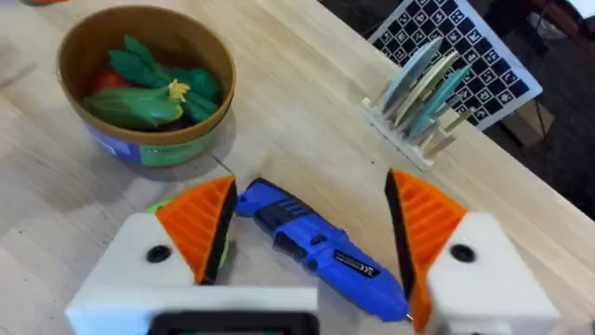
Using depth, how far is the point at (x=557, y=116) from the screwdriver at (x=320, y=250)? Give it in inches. 96.9 inches
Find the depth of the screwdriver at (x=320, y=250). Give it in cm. 33.1 centimeters
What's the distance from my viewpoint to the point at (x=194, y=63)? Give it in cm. 36.2 centimeters
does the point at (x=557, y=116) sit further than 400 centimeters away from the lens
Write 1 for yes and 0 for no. 0
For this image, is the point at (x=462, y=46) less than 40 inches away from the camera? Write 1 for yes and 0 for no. 0
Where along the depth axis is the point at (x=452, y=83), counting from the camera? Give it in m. 0.384 meters
